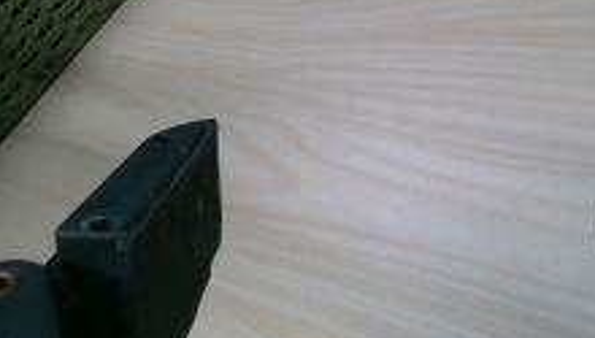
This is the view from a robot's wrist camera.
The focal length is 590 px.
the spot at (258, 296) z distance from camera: 22.8 centimeters
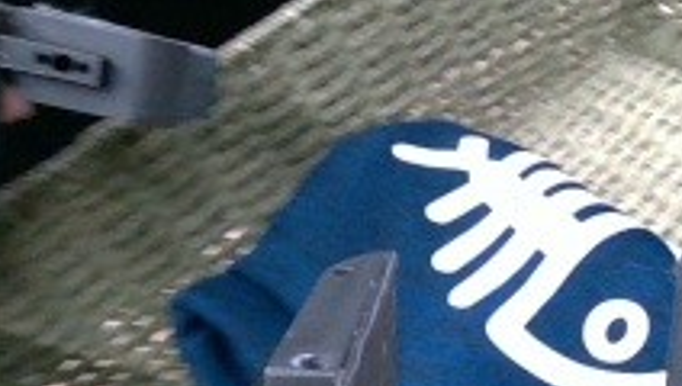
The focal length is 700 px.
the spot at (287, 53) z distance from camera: 30.8 centimeters
